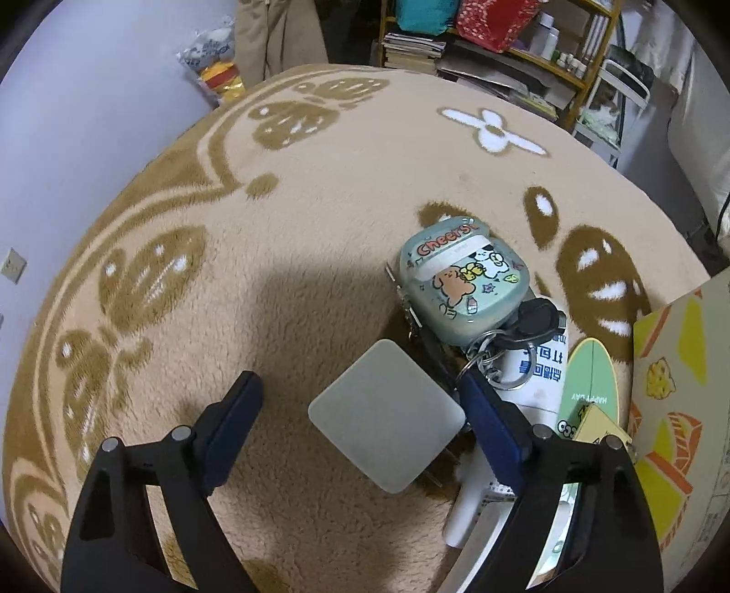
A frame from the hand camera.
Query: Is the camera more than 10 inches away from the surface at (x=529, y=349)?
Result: No.
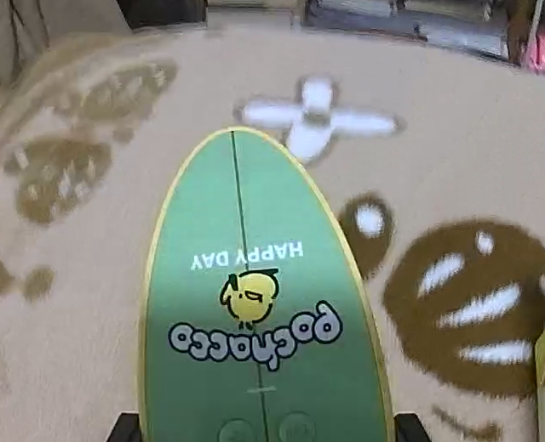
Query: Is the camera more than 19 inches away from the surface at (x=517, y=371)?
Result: No.
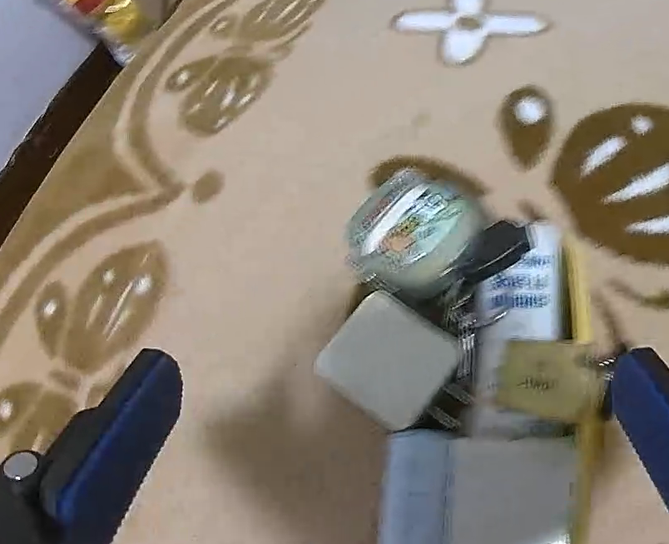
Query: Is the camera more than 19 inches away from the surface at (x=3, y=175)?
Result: Yes.
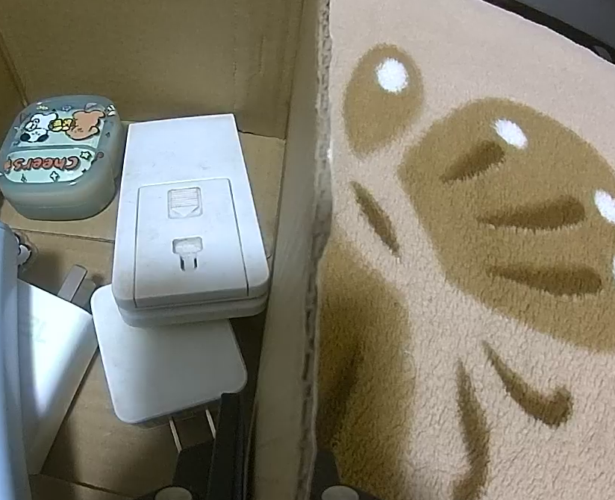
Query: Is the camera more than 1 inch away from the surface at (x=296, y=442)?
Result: Yes.
